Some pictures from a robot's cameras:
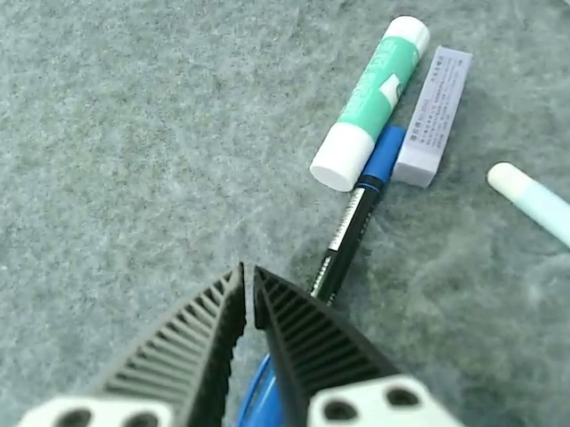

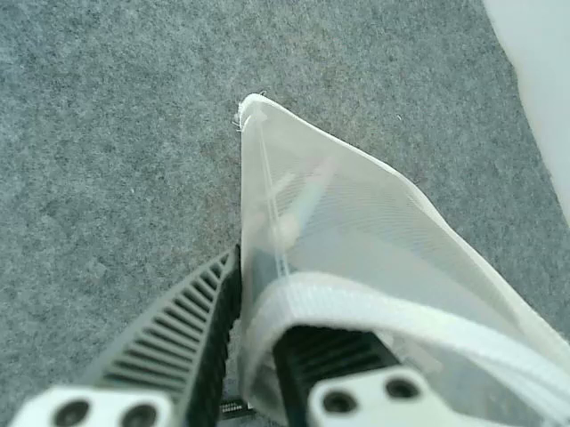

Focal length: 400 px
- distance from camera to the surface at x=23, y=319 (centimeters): 21
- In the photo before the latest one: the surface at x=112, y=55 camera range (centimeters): 22
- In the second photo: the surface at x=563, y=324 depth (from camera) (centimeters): 36
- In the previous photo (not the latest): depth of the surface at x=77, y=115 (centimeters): 21
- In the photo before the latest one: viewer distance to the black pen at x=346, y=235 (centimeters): 16
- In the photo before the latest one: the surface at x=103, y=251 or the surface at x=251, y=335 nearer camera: surface at x=251, y=335
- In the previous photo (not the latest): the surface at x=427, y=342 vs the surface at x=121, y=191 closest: surface at x=427, y=342
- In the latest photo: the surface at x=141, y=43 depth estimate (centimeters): 24
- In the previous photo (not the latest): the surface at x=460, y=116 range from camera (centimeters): 19
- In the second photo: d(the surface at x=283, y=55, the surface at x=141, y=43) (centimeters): 9
